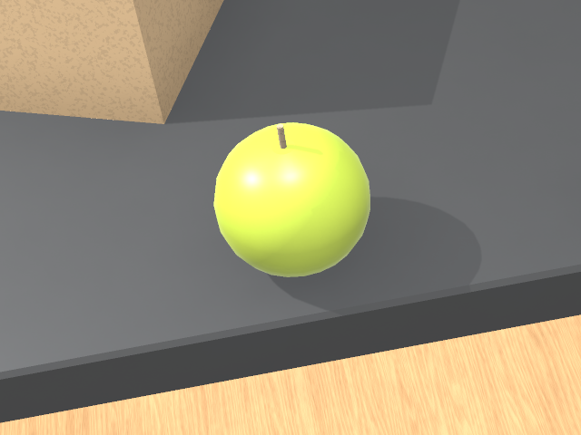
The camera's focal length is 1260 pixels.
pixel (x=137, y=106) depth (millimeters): 565
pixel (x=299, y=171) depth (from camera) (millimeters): 457
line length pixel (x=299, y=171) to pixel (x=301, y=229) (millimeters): 21
